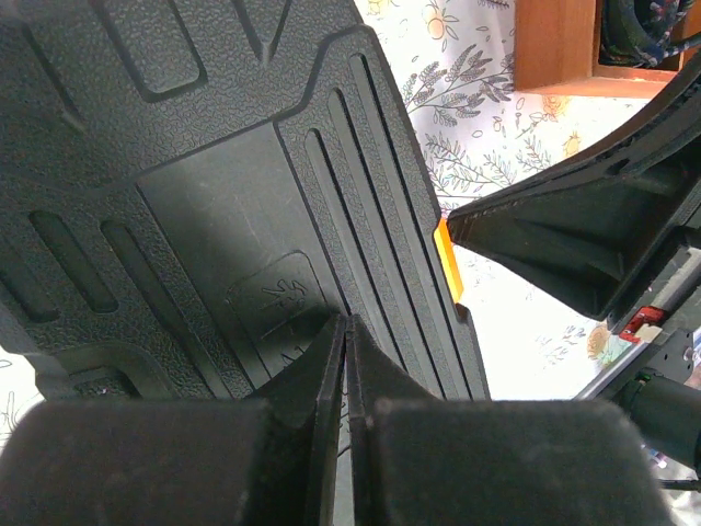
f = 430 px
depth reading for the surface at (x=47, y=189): 10 cm
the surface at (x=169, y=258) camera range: 12 cm
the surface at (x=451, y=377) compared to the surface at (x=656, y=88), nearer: The surface at (x=451, y=377)
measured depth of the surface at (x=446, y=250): 16 cm
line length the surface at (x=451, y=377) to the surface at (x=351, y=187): 9 cm
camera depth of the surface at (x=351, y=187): 14 cm
